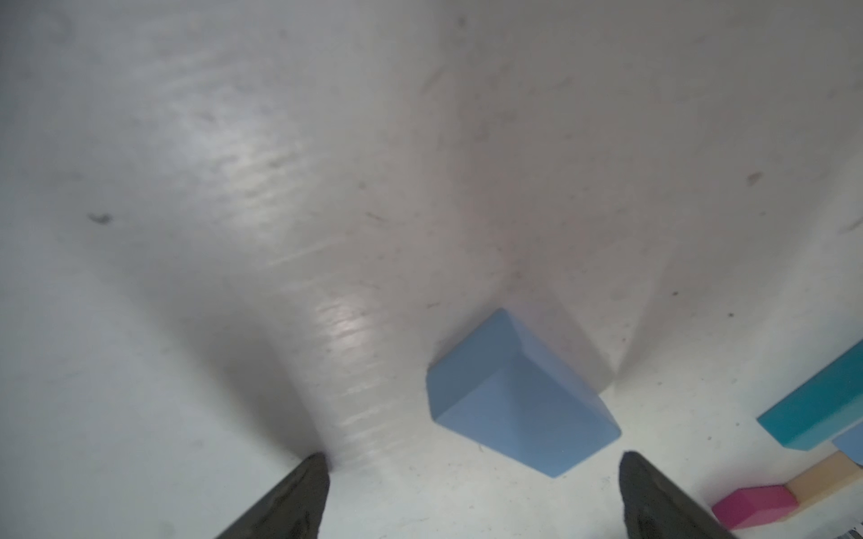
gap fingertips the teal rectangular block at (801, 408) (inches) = 7
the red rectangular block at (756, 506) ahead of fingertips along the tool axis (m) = 0.06
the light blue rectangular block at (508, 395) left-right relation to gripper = right
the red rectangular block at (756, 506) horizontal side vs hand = right
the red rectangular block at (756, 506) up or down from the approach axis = down
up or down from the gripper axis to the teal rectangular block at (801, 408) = down
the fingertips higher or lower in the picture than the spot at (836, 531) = higher
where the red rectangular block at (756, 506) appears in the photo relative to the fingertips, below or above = below
